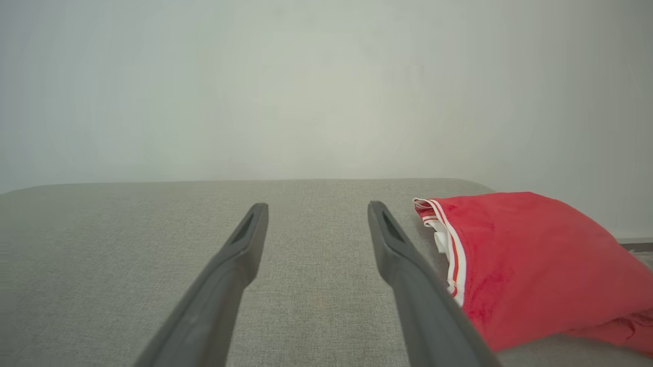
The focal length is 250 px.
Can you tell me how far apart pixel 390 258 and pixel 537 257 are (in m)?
0.229

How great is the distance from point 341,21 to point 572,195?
76.1 cm

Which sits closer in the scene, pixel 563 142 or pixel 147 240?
pixel 147 240

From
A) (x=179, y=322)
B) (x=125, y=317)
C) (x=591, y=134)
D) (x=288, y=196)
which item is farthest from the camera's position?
(x=591, y=134)

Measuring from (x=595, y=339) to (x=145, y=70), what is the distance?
2.758ft

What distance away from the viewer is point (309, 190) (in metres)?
0.443

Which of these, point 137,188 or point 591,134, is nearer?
point 137,188

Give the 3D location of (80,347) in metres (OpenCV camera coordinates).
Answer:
(-0.210, 0.124, 0.201)

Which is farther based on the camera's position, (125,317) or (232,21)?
(232,21)

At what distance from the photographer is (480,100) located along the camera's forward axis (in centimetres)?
57.0

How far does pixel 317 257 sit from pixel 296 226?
2.70 inches

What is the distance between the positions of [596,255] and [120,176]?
3.090 feet

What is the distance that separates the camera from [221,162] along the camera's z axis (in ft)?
2.133

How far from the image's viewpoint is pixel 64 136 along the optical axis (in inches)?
24.32

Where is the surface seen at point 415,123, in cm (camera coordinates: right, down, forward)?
(21.0, -18.9, 59.7)

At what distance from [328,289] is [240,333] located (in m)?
0.088

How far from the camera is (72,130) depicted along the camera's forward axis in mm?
612

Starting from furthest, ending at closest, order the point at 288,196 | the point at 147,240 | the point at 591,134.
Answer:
the point at 591,134
the point at 288,196
the point at 147,240

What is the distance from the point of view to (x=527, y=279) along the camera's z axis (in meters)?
0.216

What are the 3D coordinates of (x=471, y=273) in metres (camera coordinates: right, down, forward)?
(0.127, 0.063, 0.219)

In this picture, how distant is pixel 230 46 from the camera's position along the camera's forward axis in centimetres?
52.7

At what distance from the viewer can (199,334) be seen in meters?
0.058

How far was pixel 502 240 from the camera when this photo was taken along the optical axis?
0.800 ft
